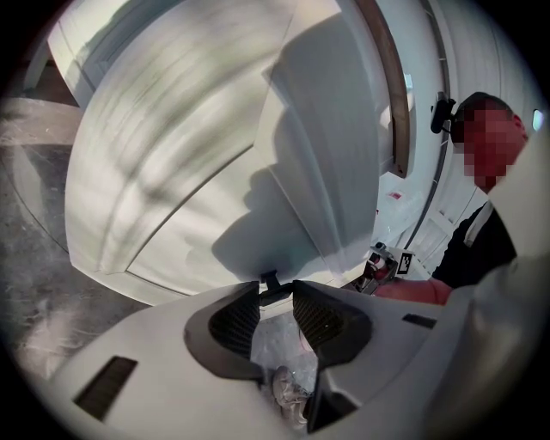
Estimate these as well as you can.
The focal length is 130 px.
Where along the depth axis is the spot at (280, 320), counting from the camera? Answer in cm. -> 68
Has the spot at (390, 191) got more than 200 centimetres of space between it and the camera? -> no
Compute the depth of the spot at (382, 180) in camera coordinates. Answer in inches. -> 37
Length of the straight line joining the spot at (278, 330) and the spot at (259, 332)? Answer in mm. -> 191
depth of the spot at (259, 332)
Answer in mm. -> 479
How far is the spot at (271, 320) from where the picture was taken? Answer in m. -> 0.62
